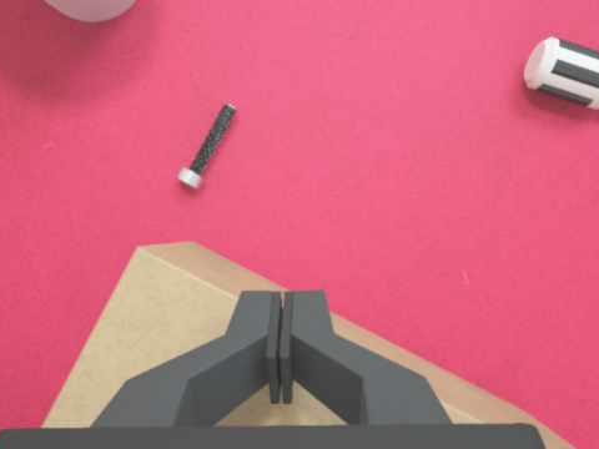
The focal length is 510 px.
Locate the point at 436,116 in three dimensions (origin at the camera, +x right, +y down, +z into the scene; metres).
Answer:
(0.069, -0.054, 0.255)

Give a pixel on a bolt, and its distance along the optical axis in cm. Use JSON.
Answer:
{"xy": [207, 147], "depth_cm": 24.2}

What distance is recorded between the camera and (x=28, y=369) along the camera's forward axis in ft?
0.808

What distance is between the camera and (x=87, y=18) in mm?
244

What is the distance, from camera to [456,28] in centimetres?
25.7

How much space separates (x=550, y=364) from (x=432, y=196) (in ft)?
0.344

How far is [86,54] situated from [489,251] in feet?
0.728

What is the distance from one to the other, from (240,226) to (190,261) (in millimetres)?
74

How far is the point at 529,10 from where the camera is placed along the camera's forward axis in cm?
25.8

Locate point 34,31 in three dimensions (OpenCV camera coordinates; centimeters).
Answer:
(-12.8, -9.3, 24.9)

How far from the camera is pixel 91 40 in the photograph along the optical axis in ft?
0.819

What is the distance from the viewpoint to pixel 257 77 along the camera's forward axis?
0.252 metres

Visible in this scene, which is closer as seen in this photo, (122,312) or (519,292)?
(122,312)

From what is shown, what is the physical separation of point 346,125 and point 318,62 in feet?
0.111

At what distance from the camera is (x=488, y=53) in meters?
0.257

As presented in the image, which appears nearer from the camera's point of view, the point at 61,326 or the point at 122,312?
the point at 122,312

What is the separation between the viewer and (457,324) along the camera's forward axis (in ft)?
0.834
